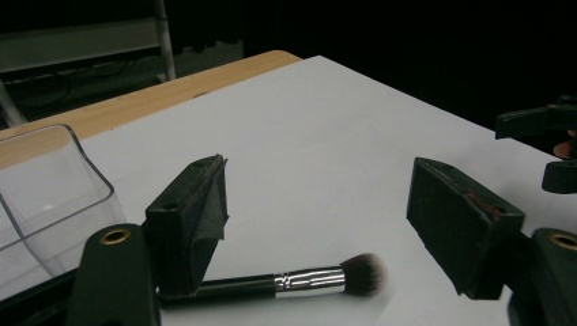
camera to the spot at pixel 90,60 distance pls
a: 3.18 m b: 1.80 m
b

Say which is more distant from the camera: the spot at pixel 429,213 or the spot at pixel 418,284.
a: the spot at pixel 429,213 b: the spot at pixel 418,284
b

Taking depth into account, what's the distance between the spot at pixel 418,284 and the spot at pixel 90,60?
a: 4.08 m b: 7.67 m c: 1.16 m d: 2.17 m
d

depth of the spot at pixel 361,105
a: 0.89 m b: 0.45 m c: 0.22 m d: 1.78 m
b

